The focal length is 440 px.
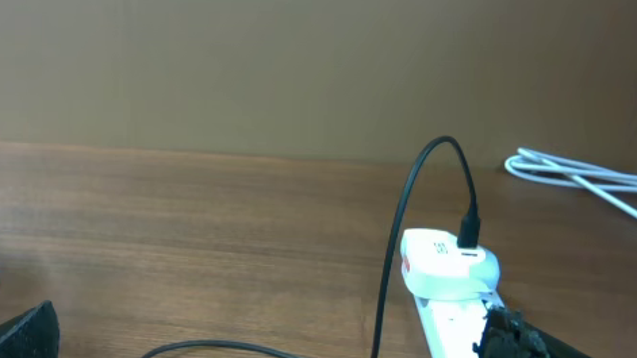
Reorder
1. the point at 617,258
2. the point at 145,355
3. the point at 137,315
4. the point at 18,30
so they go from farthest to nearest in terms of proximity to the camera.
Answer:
the point at 18,30 → the point at 617,258 → the point at 137,315 → the point at 145,355

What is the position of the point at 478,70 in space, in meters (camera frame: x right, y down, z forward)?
(0.209, -0.144, 0.604)

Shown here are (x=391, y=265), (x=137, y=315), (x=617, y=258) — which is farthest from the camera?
(x=617, y=258)

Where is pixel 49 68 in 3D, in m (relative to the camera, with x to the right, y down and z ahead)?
(-0.374, -0.154, 0.566)

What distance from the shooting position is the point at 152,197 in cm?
50.1

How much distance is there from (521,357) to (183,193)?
0.48m

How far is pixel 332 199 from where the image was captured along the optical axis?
1.768ft

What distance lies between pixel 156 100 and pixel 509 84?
48.3 centimetres

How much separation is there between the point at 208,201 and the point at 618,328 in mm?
403

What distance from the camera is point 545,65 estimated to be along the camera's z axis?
23.83 inches

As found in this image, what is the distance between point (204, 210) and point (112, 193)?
119 mm

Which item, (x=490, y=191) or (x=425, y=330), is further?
(x=490, y=191)

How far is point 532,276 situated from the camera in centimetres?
44.2

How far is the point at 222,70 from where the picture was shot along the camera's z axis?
1.913 ft

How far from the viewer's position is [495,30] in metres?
0.58

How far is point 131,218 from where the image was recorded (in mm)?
459

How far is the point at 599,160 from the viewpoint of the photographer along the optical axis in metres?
0.67

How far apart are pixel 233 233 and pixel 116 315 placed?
0.15 meters

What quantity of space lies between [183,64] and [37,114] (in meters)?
0.23

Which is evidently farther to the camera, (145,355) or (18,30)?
(18,30)

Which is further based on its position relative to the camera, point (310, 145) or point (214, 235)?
point (310, 145)

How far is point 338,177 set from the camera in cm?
59.5

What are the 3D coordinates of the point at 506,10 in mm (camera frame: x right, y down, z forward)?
(233, -212, 570)
